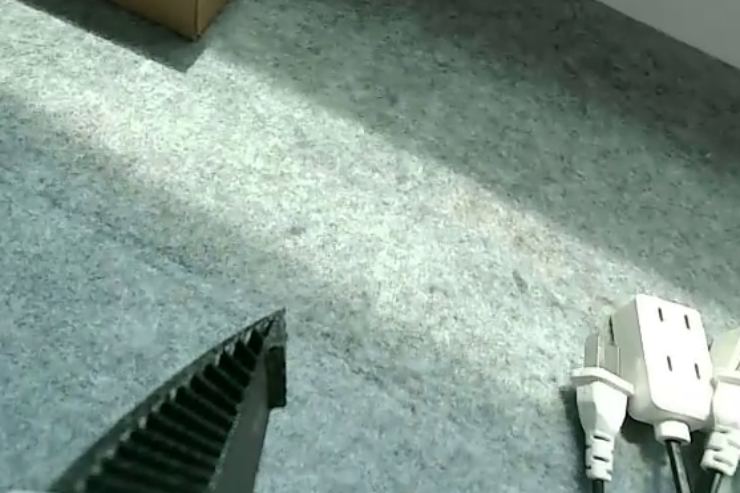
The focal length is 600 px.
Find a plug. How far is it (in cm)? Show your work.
Pixel: (659, 335)
Opposite edges: (652, 297), (678, 442)
Size in pixels = √((678 - 652)² + (442 - 297)²) = 147 px
Real size ≈ 5.6 cm
Depth = focal length · real size / size in pixels = 600 · 5.6 / 147 = 22.9 cm
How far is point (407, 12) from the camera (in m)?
0.328
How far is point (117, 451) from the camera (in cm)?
8.8
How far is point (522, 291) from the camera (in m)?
0.254
